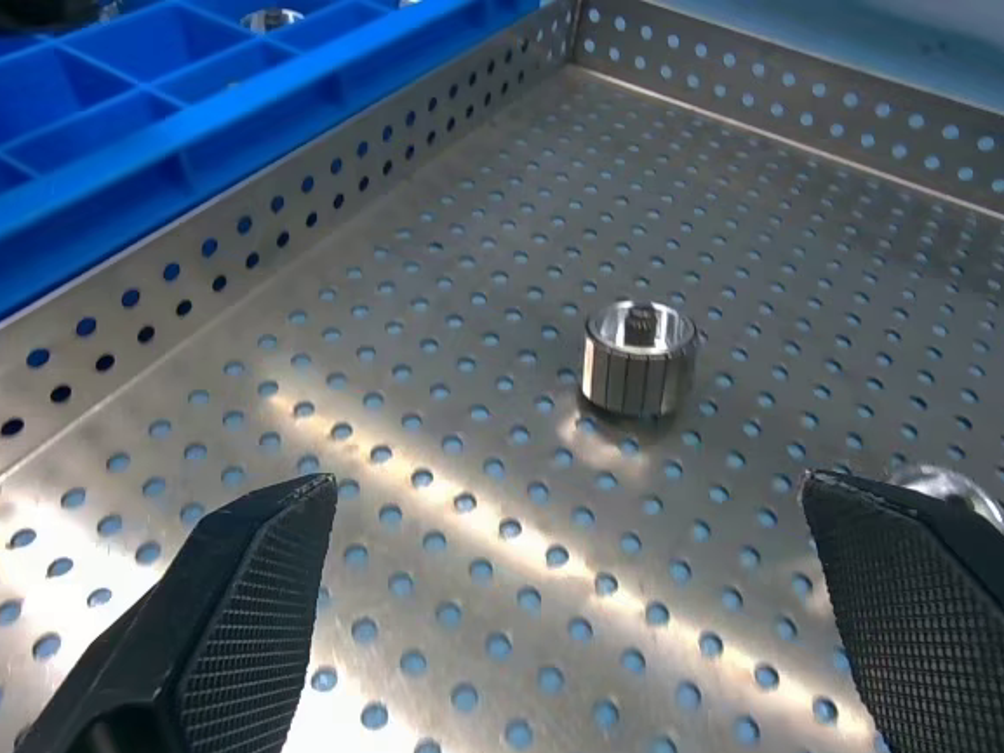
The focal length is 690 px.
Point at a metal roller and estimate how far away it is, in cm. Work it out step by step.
Position in the image: (641, 343)
Opposite edges: (636, 417), (644, 302)
Span in the image = √((644 − 636)² + (417 − 302)²) = 115 px
Actual span ≈ 3.9 cm
Depth = focal length × actual span ÷ span in the image = 690 × 3.9 ÷ 115 = 23.4 cm
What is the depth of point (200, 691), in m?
0.06
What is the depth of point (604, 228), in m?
0.32
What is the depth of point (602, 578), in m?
0.20
